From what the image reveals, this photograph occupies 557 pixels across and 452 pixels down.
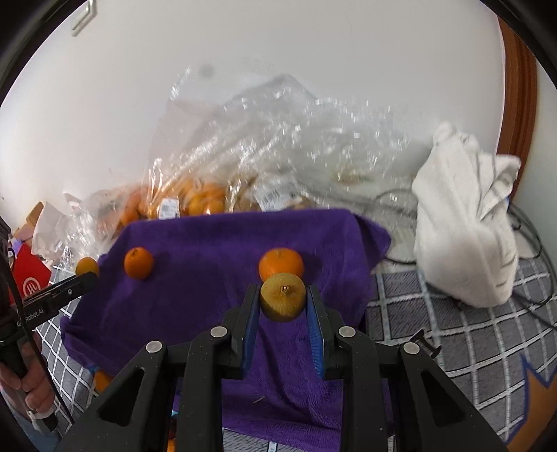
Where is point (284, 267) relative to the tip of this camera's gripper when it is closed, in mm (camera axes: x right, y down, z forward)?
(0, -10, 54)

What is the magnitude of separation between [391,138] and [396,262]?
0.559 feet

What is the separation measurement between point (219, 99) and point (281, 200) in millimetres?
189

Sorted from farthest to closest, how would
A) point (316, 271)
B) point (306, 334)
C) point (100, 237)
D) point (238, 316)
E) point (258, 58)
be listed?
point (100, 237) > point (258, 58) > point (316, 271) > point (306, 334) > point (238, 316)

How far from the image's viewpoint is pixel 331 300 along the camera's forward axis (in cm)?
17.1

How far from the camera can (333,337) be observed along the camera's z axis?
78 mm

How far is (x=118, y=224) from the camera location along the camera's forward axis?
298 millimetres

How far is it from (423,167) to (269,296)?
24.0cm

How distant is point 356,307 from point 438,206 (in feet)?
0.423

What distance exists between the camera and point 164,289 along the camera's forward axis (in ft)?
0.712

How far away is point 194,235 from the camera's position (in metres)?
0.258

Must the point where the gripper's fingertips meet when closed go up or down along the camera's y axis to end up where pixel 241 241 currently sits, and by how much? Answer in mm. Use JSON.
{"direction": "up", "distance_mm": 31}

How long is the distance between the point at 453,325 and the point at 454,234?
8.2 centimetres

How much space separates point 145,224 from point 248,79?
10.35 inches

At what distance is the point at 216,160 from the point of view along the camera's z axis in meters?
0.308

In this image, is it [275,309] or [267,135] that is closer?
[275,309]

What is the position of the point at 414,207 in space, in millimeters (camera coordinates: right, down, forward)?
(170, -38, 240)

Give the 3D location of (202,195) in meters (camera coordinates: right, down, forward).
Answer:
(-0.124, -0.063, 0.310)

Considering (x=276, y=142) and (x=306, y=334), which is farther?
(x=276, y=142)

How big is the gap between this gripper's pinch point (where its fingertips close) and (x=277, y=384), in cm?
7.5

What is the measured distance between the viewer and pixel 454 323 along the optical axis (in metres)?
0.134

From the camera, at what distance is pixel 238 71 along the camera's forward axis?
0.791ft

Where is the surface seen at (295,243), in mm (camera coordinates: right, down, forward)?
(13, 7, 228)

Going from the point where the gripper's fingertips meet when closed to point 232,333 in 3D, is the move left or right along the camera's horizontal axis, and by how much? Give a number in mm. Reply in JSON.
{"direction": "left", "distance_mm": 22}

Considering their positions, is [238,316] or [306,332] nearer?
[238,316]

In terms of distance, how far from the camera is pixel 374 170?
0.270 metres

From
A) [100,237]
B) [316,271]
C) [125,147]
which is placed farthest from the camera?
[125,147]
